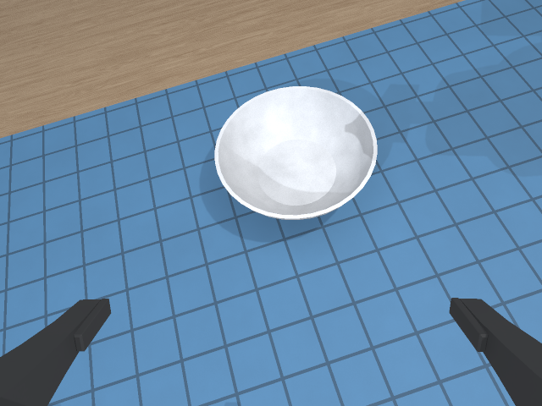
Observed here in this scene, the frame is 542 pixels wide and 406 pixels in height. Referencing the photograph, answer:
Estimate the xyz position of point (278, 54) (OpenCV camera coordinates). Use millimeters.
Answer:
(26, -539, 1450)

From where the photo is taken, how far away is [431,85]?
392 millimetres

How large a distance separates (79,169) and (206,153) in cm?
12.5

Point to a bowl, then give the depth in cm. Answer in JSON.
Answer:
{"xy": [295, 152], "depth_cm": 36.6}

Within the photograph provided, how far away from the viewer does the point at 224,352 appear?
0.959 feet

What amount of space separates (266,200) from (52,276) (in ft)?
0.628

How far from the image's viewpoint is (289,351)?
28.8cm

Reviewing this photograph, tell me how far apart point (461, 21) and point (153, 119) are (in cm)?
34.4

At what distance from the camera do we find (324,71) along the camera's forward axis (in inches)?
16.39

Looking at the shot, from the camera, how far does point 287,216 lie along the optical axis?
0.964 feet

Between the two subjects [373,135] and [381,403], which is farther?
[373,135]

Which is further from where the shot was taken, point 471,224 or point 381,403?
point 471,224

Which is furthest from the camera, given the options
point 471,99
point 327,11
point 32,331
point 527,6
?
point 327,11

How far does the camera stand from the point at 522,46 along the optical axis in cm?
40.4

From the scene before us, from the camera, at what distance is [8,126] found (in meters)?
1.418

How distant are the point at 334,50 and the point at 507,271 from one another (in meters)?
0.275

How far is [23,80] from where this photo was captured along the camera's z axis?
152.7 centimetres

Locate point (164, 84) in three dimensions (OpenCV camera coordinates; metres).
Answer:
(-0.382, -0.428, 1.438)
